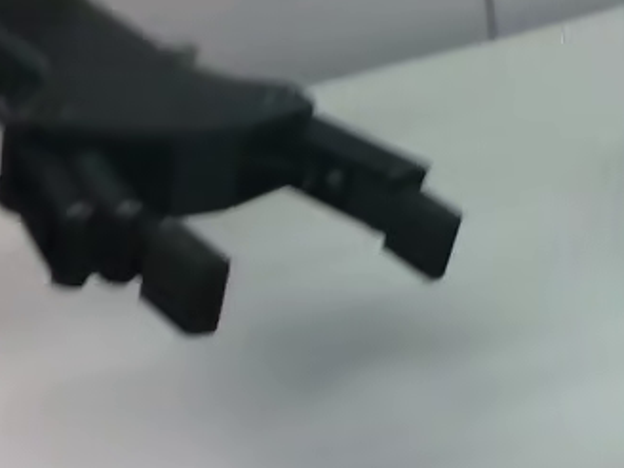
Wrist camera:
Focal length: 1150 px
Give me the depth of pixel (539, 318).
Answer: 44.2 cm
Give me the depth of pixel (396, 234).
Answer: 36.7 cm
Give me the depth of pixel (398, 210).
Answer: 36.2 cm
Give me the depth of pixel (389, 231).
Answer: 36.7 cm
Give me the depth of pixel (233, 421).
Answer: 42.9 cm
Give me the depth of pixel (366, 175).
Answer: 36.1 cm
